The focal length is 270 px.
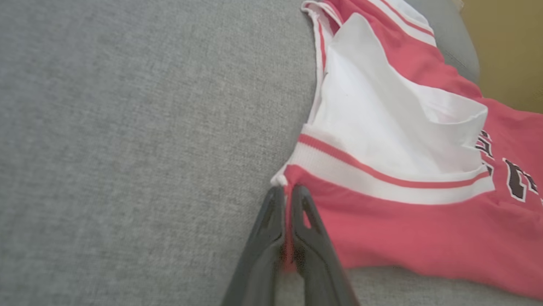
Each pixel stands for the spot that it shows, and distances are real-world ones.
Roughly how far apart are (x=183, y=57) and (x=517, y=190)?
27.1cm

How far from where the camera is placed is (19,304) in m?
0.064

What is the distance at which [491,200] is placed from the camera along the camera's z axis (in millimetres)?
171

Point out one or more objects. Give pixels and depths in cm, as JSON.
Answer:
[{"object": "garment", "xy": [430, 235], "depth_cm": 13.0}, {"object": "yellow wall", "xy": [539, 28], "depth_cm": 57.9}]

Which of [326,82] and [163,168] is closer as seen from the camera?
[163,168]

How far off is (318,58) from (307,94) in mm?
32

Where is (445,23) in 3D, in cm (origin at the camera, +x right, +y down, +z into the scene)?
(37.5, -28.0, 56.1)

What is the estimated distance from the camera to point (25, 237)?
71 mm

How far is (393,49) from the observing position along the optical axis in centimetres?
21.8

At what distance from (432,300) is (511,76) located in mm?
737

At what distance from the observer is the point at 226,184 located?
10.3cm

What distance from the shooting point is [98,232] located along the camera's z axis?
0.078 meters

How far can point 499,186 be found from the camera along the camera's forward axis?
0.646 feet

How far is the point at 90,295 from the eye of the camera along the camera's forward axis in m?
0.071

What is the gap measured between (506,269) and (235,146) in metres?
0.189

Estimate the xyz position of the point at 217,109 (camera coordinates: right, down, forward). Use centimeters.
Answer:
(-2.3, -1.9, 11.7)

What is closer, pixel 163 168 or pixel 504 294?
pixel 163 168

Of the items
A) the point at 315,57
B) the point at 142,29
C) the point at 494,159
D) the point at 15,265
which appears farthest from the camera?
the point at 494,159
